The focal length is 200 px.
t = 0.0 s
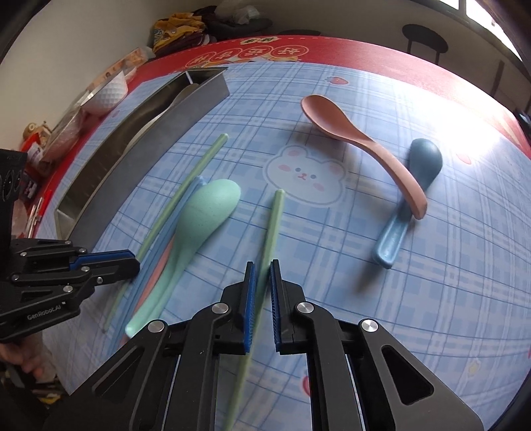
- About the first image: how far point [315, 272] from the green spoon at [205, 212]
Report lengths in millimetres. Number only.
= 84
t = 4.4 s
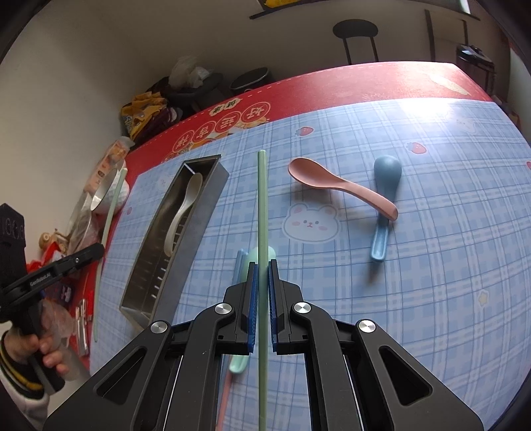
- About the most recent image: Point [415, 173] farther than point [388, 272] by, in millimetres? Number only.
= 29
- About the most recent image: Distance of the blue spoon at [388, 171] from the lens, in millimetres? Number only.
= 198
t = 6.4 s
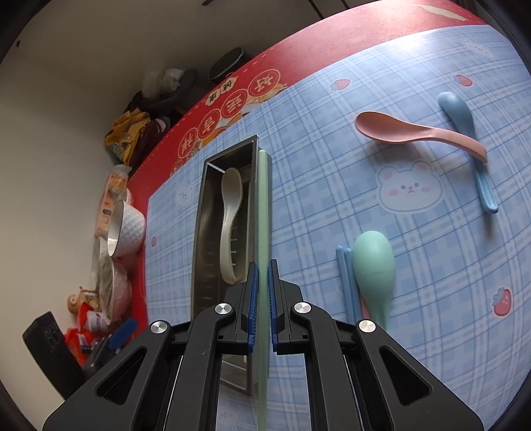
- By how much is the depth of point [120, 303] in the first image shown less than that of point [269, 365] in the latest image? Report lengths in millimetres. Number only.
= 46
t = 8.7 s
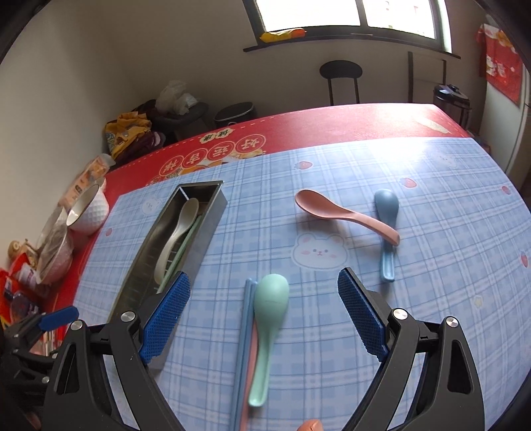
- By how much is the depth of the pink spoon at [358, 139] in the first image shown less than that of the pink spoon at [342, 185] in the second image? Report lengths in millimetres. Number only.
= 72
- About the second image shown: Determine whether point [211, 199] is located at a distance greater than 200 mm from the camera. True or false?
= true
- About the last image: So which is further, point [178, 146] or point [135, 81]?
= point [135, 81]
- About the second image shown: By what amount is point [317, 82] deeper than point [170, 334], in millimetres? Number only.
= 320
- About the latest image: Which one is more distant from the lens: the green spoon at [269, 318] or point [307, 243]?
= point [307, 243]
